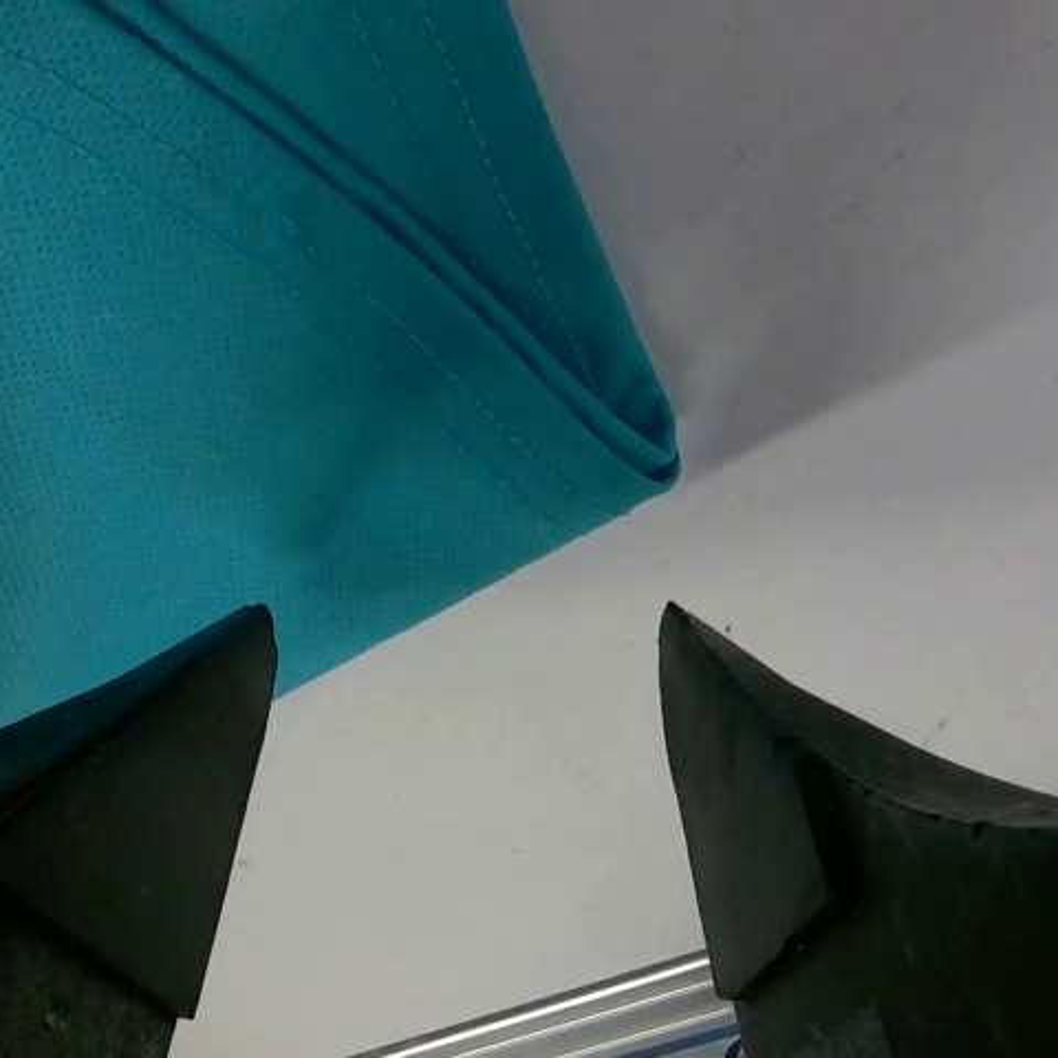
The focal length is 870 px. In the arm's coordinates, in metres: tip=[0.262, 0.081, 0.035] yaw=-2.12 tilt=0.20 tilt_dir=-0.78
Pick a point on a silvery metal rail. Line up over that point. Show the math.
Silvery metal rail: pixel (649, 1012)
Spot straight below the gripper: (462, 540)
Offset right in the image ≈ 0.063 m
Offset up in the image ≈ -0.241 m
Image right, in the arm's axes = (cos(yaw), sin(yaw)) = (cos(-2.12), sin(-2.12)) = (-0.522, -0.853)
Image up, in the arm's axes = (-sin(yaw), cos(yaw)) = (0.853, -0.522)
Move = offset right × image right + offset up × image up = 0.063 × (-0.522, -0.853) + (-0.241) × (0.853, -0.522) = (-0.238, 0.072) m
New position = tip + move = (0.262, 0.081) + (-0.238, 0.072) = (0.024, 0.153) m
Length of the move = √((-0.238)² + 0.072²) = 0.249 m
Lined up before moving (within 0.02 m)? 0.249 ≥ 0.02, so no
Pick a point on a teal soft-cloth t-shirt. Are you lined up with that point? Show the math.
Teal soft-cloth t-shirt: pixel (190, 309)
Spot straight below the gripper: (462, 540)
Offset right in the image ≈ -0.041 m
Offset up in the image ≈ 0.050 m
Image right, in the arm's axes = (cos(yaw), sin(yaw)) = (cos(-2.12), sin(-2.12)) = (-0.522, -0.853)
Image up, in the arm's axes = (-sin(yaw), cos(yaw)) = (0.853, -0.522)
Move = offset right × image right + offset up × image up = -0.041 × (-0.522, -0.853) + 0.050 × (0.853, -0.522) = (0.064, 0.009) m
New position = tip + move = (0.262, 0.081) + (0.064, 0.009) = (0.326, 0.090) m
Length of the move = √(0.064² + 0.009²) = 0.065 m
Lined up (within 0.02 m)? 0.065 ≥ 0.02, so no
